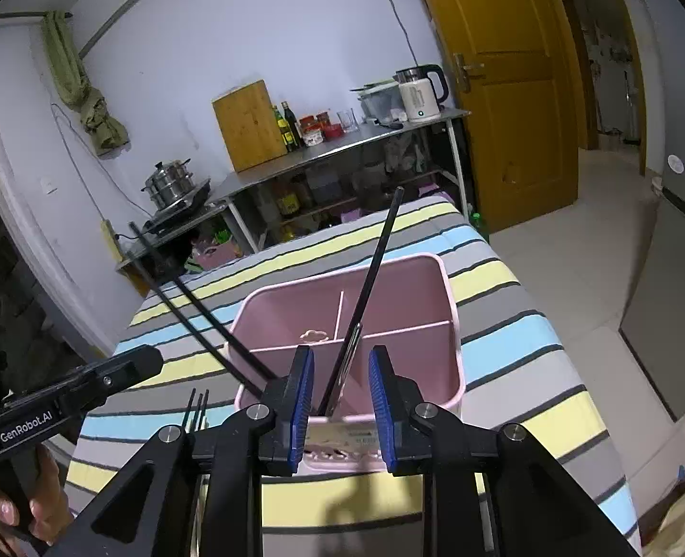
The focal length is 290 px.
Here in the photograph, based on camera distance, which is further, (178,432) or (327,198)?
(327,198)

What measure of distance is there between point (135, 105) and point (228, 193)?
0.950 meters

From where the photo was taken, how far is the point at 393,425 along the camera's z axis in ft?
0.243

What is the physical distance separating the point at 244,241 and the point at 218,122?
2.320 feet

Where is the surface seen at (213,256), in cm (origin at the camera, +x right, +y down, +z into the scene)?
(-59.5, -10.3, 126.0)

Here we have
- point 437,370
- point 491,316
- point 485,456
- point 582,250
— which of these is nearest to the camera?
point 485,456

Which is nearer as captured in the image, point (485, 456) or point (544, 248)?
point (485, 456)

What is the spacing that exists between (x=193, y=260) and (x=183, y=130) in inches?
29.53

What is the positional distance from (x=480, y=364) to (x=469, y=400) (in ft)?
0.126

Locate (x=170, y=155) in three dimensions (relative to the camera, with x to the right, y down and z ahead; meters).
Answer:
(-0.991, -0.715, 1.376)

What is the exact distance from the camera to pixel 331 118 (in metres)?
1.395

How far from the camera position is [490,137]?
1.175 m

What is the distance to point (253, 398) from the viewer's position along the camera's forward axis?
0.624 feet

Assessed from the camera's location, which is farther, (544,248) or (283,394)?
(544,248)

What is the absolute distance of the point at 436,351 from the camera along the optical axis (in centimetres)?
17.4

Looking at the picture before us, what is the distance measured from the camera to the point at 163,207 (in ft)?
4.047

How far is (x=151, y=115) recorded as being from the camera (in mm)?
1218

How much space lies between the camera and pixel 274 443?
0.068 metres

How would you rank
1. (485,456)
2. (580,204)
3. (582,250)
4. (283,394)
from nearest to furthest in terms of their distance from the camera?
(485,456)
(283,394)
(582,250)
(580,204)

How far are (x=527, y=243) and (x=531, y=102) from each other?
0.765 m

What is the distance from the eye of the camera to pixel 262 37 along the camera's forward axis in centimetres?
109.6

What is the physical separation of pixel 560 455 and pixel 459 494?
0.665ft

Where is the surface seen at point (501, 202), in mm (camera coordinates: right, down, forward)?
(864, -413, 1388)
